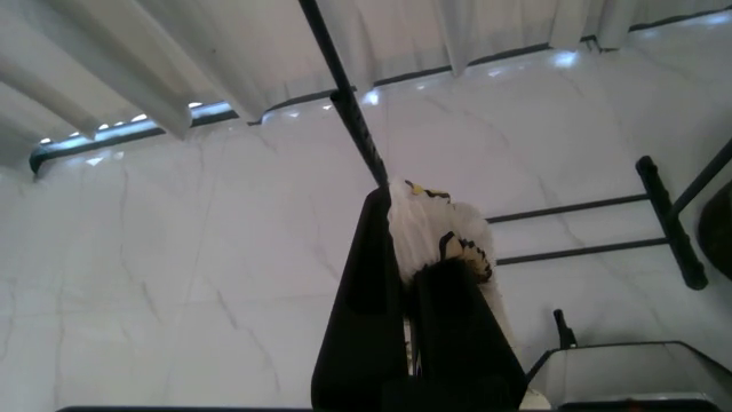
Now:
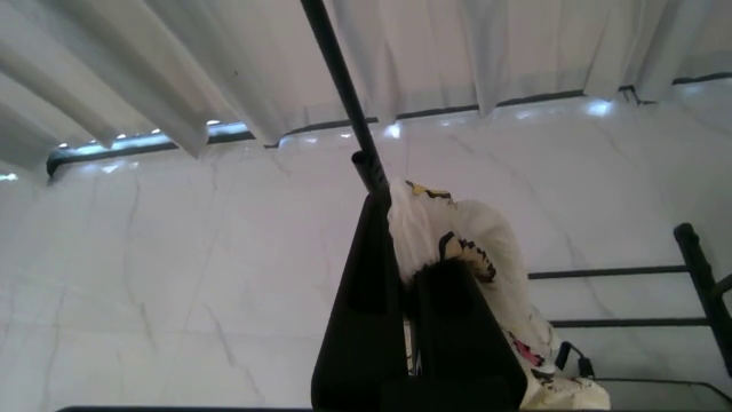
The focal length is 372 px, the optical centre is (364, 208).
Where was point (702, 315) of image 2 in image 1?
[662, 235]
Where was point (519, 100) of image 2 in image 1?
[489, 57]
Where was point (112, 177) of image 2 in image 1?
[98, 169]
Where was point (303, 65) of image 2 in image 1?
[279, 39]
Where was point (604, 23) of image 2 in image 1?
out of view
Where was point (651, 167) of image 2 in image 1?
[613, 109]
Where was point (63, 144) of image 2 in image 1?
[46, 140]
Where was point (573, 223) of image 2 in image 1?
[545, 167]
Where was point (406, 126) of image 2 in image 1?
[384, 92]
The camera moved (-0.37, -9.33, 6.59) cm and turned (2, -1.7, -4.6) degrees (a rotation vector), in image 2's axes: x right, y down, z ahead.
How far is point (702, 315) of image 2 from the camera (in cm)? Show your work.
In image 1: (662, 235)
Lens distortion: small
With the camera's turn undone = (662, 235) rotated by (-2, 1.7, 4.6) degrees = (678, 274)
Disparity in y = 274 - 315 = -41 px
Pixels from centre = 274 - 208 = 66 px
Depth = (focal length × move down - pixels from centre × move ahead) / disparity = (372 × (-9.33) - 66 × 6.59) / (-41) = (-3470.76 - 434.94) / (-41) = -3905.7 / (-41) = 95.3 cm
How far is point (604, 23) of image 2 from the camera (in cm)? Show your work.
In image 1: out of view, so can't triangulate
Depth ≈ 115.6 cm
